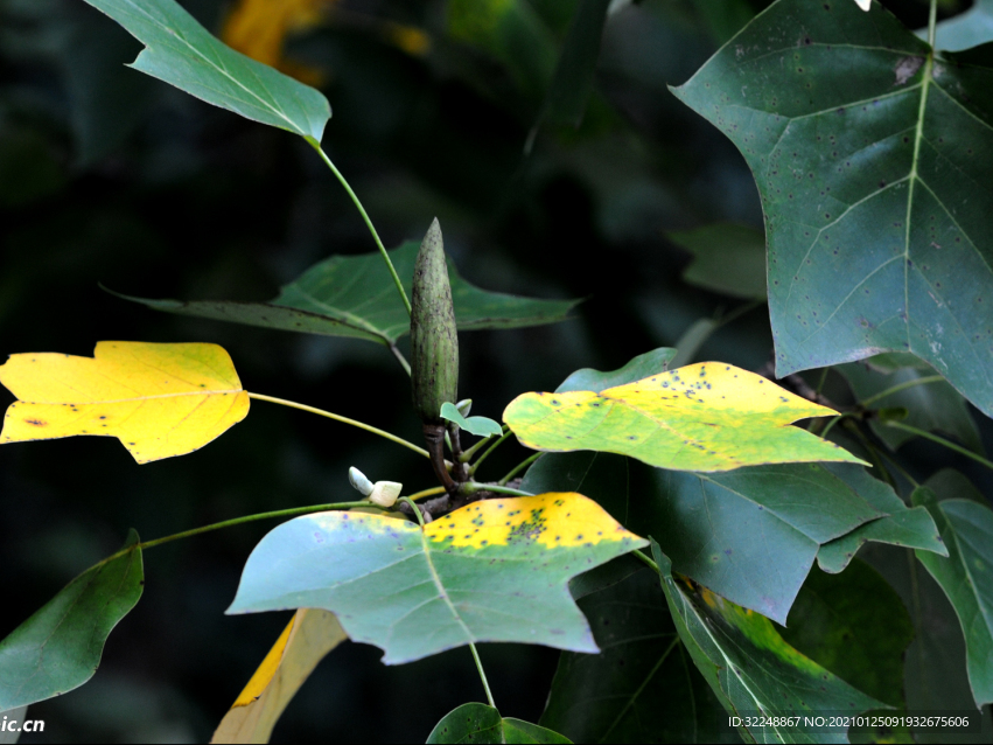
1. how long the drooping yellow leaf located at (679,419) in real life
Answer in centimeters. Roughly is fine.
10 centimeters.
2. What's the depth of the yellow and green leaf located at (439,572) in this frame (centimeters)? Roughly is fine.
Depth: 31 centimeters.
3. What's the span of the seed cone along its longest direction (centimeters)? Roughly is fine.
Best guess, 6 centimeters.
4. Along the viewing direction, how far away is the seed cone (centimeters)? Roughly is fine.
Its depth is about 35 centimeters.
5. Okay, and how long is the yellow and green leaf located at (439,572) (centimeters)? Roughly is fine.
I make the yellow and green leaf located at (439,572) about 11 centimeters.
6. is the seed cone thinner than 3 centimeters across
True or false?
true
